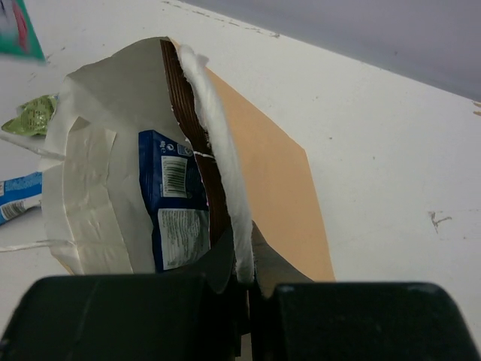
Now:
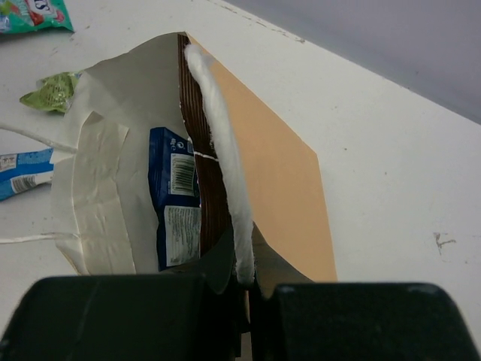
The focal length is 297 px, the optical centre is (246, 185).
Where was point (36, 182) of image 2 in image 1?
[25, 207]
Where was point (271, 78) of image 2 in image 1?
[249, 76]
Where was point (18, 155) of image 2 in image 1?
[5, 182]
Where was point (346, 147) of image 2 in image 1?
[331, 136]
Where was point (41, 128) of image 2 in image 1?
[27, 153]
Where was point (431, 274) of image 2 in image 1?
[429, 254]
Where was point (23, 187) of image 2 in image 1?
[13, 213]
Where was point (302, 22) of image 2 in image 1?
[275, 17]
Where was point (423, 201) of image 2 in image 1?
[415, 181]
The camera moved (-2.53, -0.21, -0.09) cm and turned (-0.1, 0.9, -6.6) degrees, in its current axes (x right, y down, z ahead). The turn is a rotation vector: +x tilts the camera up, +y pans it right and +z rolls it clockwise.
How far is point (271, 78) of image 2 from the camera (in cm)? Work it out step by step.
Same point in image 1: (249, 76)
Lens distortion: small
With the camera's turn undone = (249, 76) rotated by (0.1, -0.9, 6.6) degrees = (257, 76)
Shift in x = 257 - 271 = -14 px
Pixels from centre = 257 - 246 = 11 px
Depth = (focal length × move right - pixels from centre × move ahead) / shift = (297 × (-2.53) - 11 × (-0.09)) / (-14) = (-751.41 - (-0.99)) / (-14) = -750.42 / (-14) = 53.6 cm
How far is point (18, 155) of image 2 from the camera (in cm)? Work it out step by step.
Same point in image 1: (5, 182)
Lens distortion: small
With the camera's turn undone = (5, 182) rotated by (0.1, -0.9, 6.6) degrees = (-1, 153)
Shift in x = -1 - 18 = -19 px
Pixels from centre = -1 - 246 = -247 px
Depth = (focal length × move right - pixels from centre × move ahead) / shift = (297 × (-2.53) - (-247) × (-0.09)) / (-19) = (-751.41 - 22.23) / (-19) = -773.64 / (-19) = 40.7 cm
